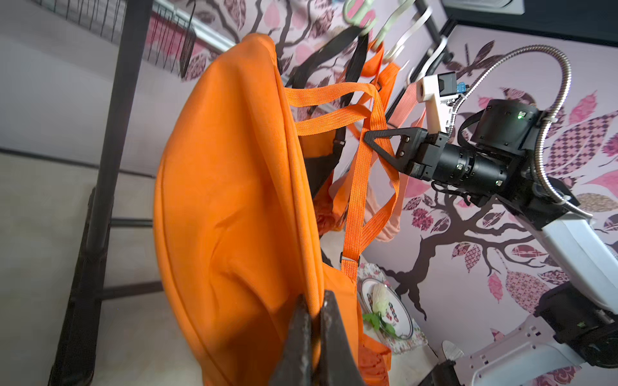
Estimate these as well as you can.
- am i right that pixel (275, 295) is further from camera than pixel (441, 227)
Answer yes or no.
= No.
- am i right that pixel (444, 31) is further from camera than pixel (301, 192)
Answer yes or no.
= Yes.
- am i right that pixel (306, 194) is further from camera than pixel (211, 137)
Answer yes or no.
= No.
- Tell me the distance from the viewpoint to pixel (300, 177). Report lengths in centimetres.
= 8.6
